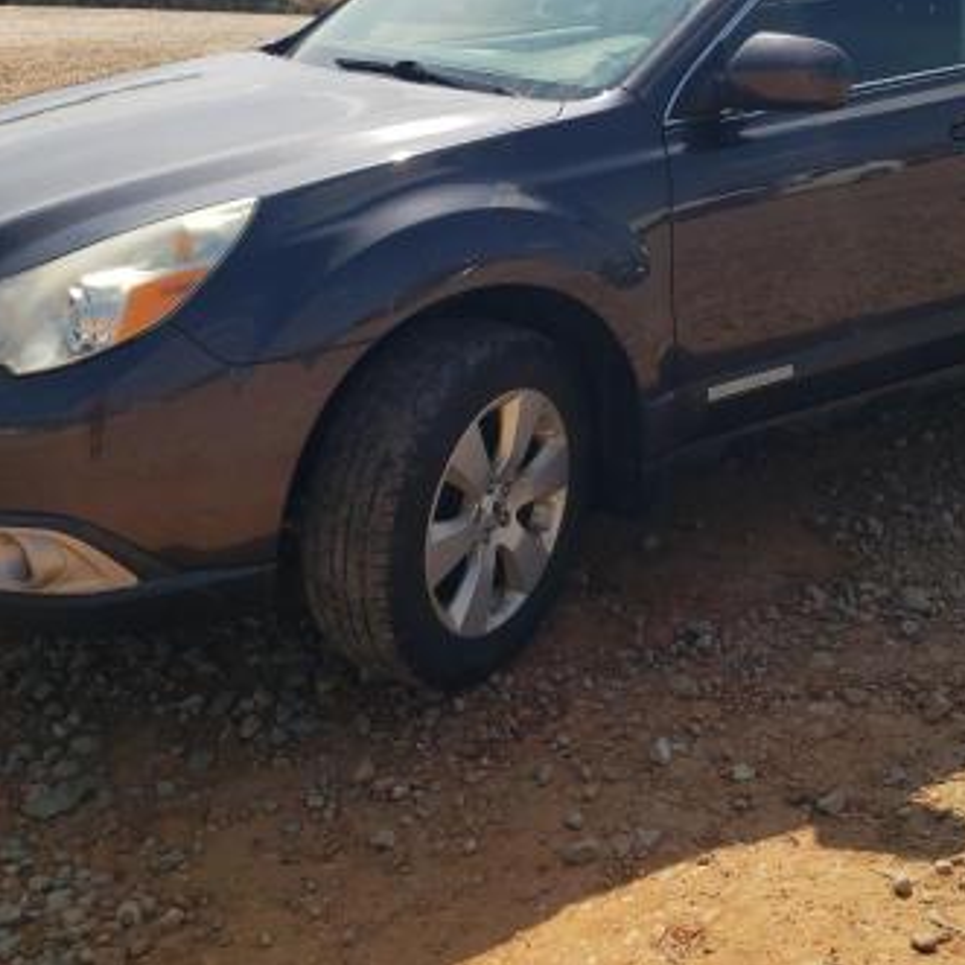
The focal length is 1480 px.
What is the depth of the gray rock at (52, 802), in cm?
279.6
